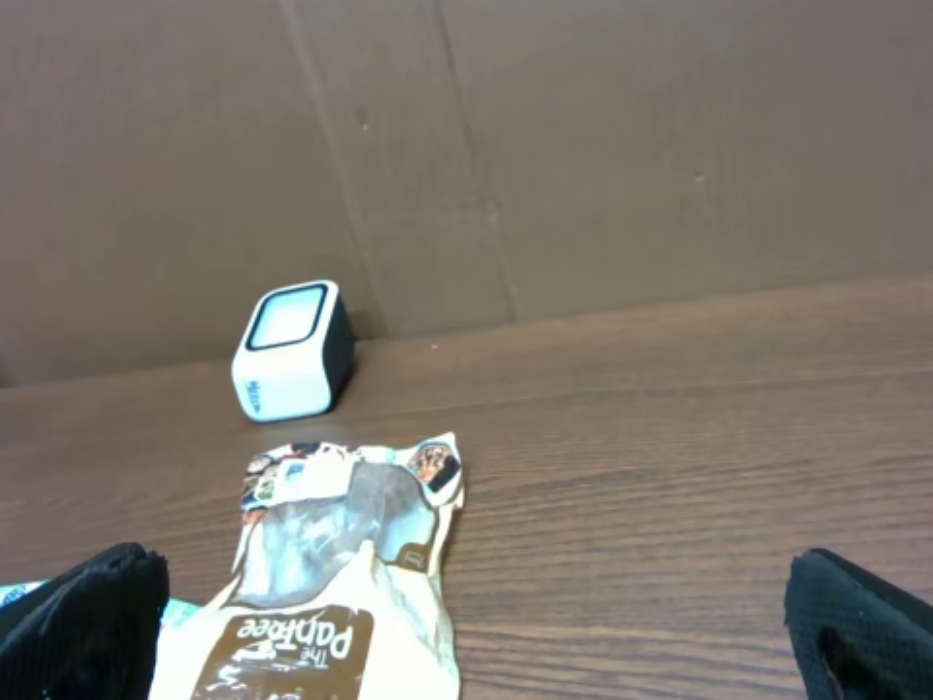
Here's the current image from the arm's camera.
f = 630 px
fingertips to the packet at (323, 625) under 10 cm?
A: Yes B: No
B
